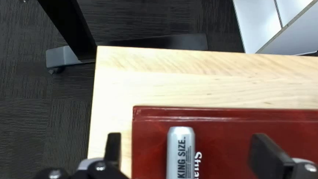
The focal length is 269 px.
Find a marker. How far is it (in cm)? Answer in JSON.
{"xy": [181, 164], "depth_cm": 20.0}
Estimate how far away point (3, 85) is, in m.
1.16
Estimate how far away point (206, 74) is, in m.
0.26
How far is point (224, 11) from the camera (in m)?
1.20
